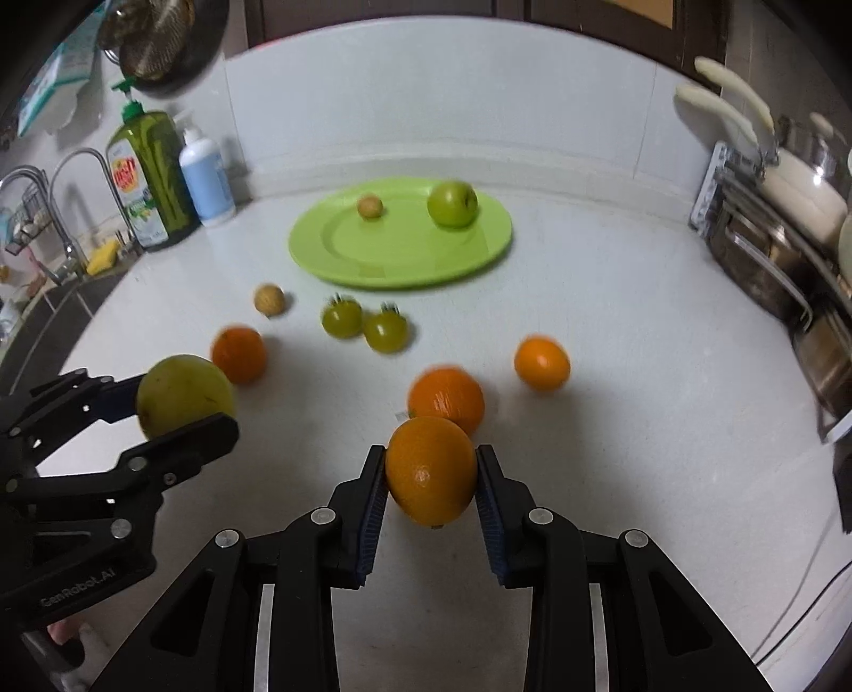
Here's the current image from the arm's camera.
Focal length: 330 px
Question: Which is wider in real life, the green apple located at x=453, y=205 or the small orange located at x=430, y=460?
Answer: green apple

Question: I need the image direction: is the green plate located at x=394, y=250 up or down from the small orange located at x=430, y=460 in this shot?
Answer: up

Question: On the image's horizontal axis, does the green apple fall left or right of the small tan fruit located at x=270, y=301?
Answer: right

